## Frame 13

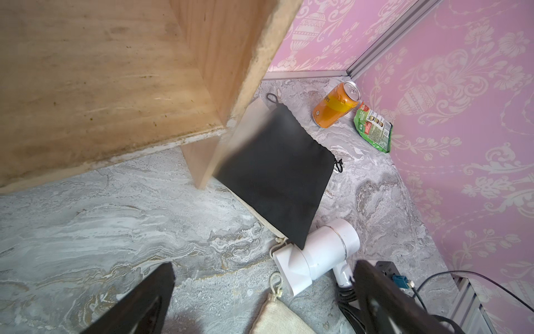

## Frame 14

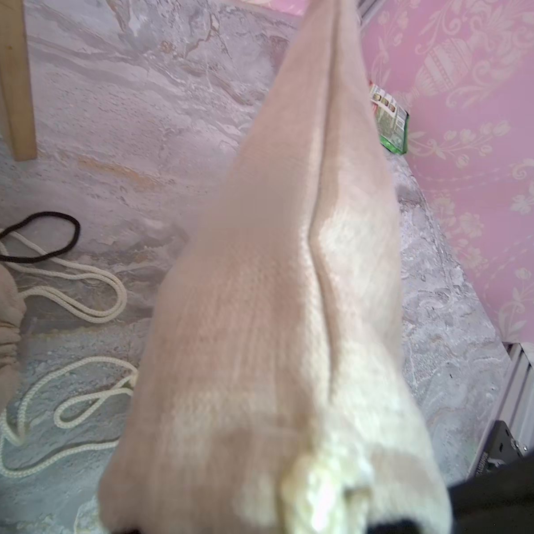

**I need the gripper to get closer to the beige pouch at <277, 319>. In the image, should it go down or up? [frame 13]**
down

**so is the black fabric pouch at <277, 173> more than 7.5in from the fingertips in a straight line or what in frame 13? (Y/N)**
Y

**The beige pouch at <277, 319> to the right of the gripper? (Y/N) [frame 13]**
Y

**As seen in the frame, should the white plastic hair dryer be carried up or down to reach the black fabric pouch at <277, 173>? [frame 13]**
up

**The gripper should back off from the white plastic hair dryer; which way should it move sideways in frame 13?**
left

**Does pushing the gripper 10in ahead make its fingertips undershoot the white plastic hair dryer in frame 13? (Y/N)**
N

